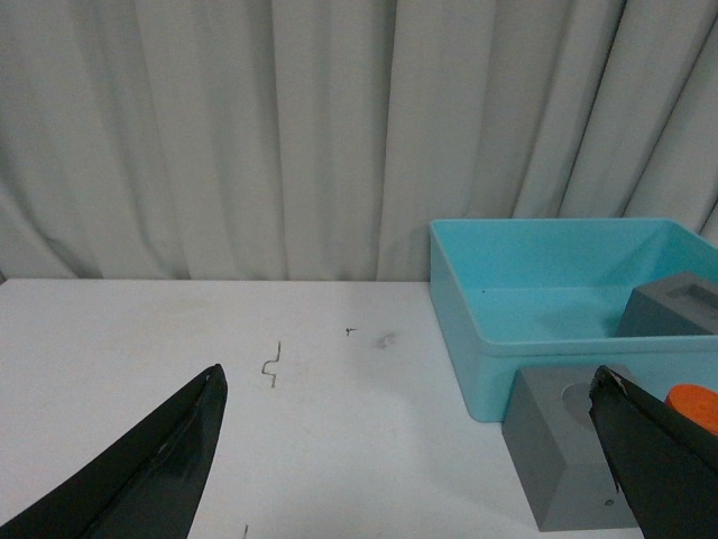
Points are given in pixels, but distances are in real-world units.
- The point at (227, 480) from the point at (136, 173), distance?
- Approximately 37.0 centimeters
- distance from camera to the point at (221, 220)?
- Approximately 55.8 centimeters
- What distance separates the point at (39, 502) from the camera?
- Approximately 6.3 centimeters
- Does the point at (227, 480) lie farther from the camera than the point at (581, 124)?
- No
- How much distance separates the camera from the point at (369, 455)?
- Approximately 38.6 centimeters
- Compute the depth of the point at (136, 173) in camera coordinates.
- Approximately 53.2 centimeters
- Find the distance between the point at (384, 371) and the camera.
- Approximately 47.4 centimeters
